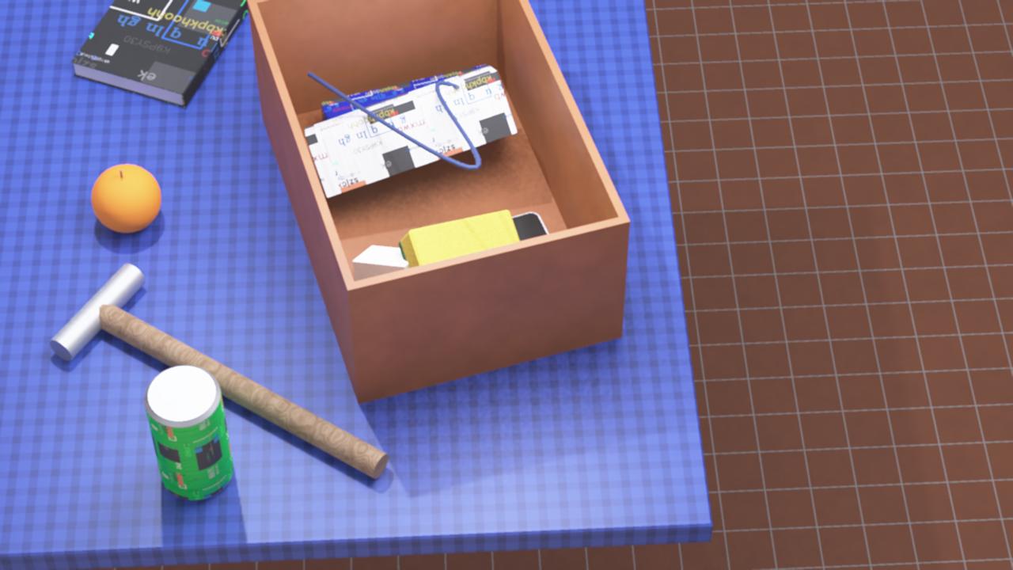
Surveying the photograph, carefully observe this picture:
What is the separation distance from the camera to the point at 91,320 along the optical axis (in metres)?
2.036

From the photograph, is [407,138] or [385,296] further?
[407,138]

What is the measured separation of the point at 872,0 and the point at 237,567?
1373mm

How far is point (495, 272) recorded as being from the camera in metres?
1.918

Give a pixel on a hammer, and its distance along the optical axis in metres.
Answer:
[229, 380], 1.991 metres

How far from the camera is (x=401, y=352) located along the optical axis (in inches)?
77.34

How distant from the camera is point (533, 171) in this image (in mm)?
2182

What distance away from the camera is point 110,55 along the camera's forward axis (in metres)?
2.260

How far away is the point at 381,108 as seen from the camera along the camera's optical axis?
2099 millimetres

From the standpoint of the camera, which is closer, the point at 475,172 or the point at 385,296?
the point at 385,296

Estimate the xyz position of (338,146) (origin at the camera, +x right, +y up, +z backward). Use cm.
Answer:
(-16.3, 13.4, -209.0)

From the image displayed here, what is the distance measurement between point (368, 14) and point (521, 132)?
0.200 meters

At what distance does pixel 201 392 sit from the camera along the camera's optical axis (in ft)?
6.113

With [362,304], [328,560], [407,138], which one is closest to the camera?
[362,304]

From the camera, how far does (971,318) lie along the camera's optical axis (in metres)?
2.976

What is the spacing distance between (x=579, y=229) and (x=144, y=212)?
45.7 cm

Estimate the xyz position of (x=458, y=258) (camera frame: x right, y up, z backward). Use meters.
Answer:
(-0.042, 0.023, -1.895)

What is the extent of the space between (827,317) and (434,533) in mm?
1189
